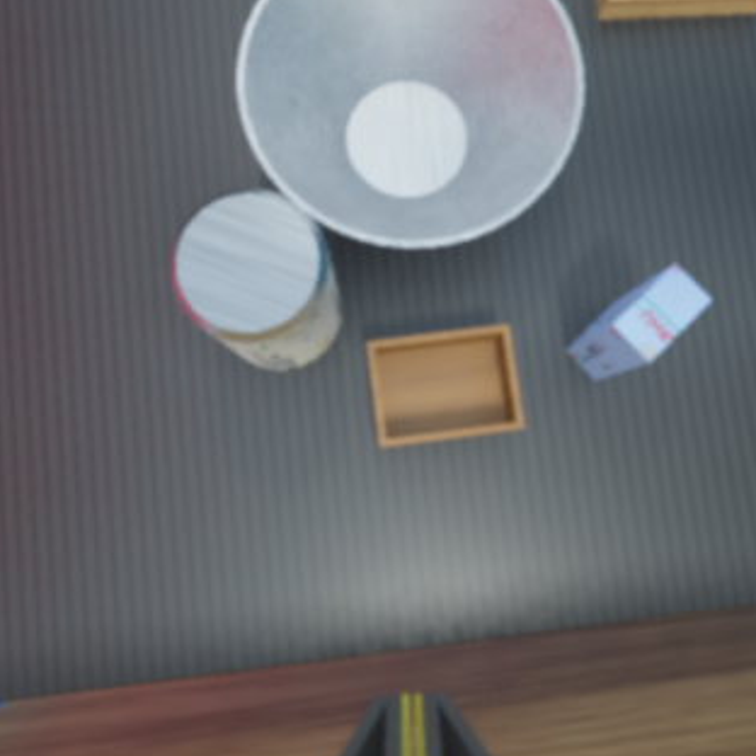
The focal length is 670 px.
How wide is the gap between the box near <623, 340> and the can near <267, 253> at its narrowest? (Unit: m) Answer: 0.14
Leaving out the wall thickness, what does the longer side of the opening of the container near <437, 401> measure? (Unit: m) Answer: 0.08
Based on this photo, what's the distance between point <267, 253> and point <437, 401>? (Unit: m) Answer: 0.15
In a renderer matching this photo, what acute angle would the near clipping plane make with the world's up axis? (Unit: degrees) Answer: 84
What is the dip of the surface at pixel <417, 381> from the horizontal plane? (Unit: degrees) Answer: 0
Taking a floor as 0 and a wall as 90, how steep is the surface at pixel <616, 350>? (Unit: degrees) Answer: 90
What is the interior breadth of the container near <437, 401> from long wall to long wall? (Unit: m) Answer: 0.05
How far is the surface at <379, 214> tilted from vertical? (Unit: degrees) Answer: 37
